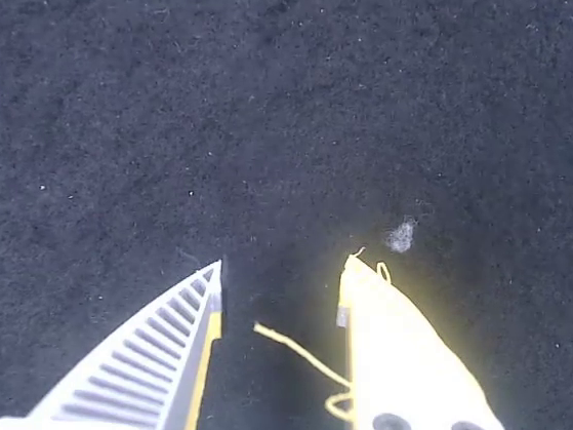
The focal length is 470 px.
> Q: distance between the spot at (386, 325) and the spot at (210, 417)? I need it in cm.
8.5 centimeters or so.
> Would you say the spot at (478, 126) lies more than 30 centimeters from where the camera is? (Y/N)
N
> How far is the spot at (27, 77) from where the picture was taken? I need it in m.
It's roughly 0.143 meters from the lens.
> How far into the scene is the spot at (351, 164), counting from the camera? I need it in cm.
16.6 centimeters, roughly.
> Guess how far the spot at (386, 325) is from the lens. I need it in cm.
Around 10.4 centimeters.
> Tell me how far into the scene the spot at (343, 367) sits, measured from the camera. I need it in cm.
16.6 centimeters, roughly.
